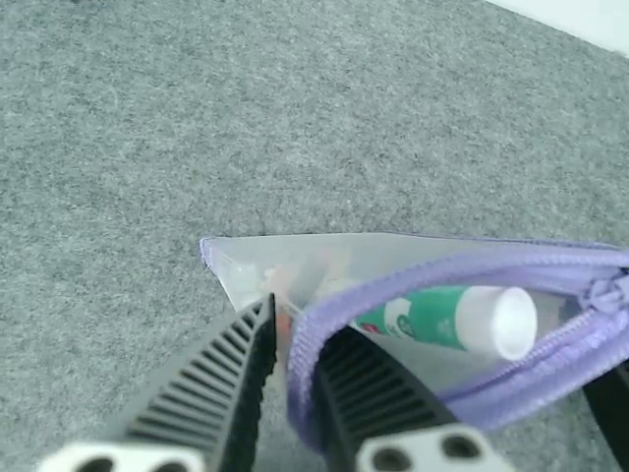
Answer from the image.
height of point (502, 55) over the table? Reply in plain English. Point (502, 55) is 0.000 meters above the table.
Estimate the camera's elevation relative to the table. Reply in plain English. The camera is 0.292 meters above the table.
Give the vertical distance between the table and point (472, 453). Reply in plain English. Relative to the table, the height of point (472, 453) is 0.218 meters.
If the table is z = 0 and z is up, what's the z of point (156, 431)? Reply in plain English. Measured up from the table, point (156, 431) is at 0.204 meters.
